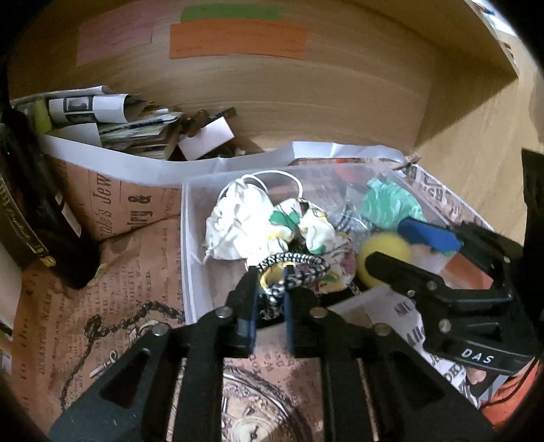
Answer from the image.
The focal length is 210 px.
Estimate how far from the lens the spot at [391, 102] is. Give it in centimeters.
32.2 cm

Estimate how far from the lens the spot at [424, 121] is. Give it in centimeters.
34.8 cm

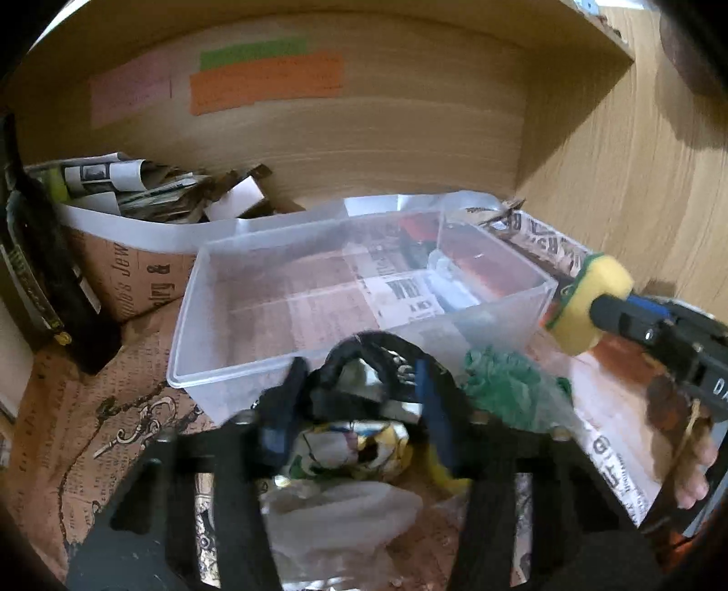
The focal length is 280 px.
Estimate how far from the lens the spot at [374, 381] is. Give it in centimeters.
10.5 cm

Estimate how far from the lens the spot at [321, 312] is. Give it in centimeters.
25.9 cm

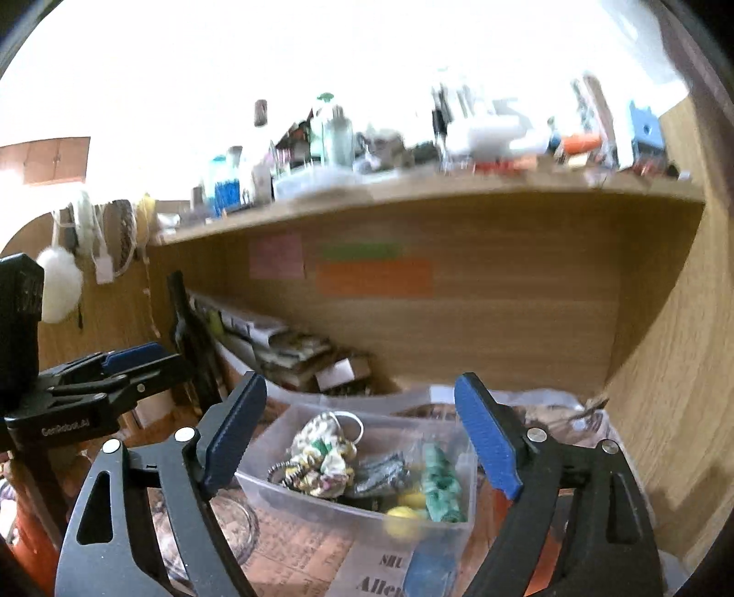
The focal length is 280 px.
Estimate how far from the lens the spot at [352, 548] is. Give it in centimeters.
21.0 cm

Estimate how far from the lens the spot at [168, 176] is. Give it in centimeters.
59.2 cm

